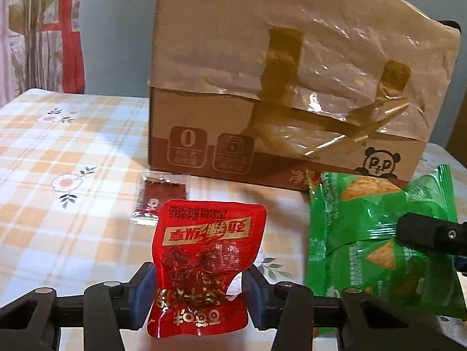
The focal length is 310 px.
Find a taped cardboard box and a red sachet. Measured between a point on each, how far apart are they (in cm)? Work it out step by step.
Taped cardboard box: at (286, 67), depth ≈ 23.9 cm
Red sachet: at (203, 242), depth ≈ 14.0 cm
Offset in the image plane ≈ 14.8 cm
Depth offset = 23.9 − 14.0 = 9.9 cm
Straight-line distance = √(offset in the image plane² + depth offset²) = √(14.8² + 9.9²) = 17.8 cm
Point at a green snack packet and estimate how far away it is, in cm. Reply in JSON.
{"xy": [355, 212], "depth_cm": 18.8}
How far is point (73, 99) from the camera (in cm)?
47.5
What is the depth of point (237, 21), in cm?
22.1
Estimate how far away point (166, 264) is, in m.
0.138
